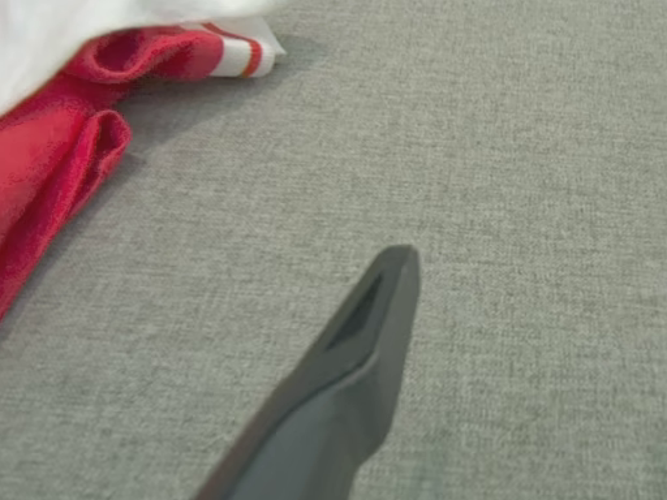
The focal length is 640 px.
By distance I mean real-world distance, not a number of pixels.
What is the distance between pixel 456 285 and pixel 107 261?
3.47 inches

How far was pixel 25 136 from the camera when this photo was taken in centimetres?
18.7

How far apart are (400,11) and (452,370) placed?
158mm

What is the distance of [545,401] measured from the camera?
136mm

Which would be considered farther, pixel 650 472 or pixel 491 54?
pixel 491 54

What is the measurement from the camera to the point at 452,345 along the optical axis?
149 mm

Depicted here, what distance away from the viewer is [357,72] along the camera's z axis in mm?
221

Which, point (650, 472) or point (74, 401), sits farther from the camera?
point (74, 401)

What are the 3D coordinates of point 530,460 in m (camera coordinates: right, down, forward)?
(0.040, 0.045, 0.129)

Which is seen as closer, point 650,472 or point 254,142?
point 650,472

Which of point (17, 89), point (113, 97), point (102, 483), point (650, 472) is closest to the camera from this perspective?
point (650, 472)

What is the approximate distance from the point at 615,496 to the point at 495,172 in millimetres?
96

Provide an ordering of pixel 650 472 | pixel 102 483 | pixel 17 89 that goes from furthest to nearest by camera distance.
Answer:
pixel 17 89, pixel 102 483, pixel 650 472

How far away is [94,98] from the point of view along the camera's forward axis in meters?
0.205

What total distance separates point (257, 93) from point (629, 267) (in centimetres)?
13.2

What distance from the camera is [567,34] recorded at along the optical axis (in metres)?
0.224

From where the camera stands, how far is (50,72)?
0.624ft

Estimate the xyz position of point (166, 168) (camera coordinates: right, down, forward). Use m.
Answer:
(-0.046, -0.023, 0.202)

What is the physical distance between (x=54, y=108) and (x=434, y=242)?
0.109 meters

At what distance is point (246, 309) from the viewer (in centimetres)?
16.5

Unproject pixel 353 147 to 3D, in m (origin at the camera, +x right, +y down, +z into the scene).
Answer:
(0.006, -0.031, 0.196)

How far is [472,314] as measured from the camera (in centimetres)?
15.3
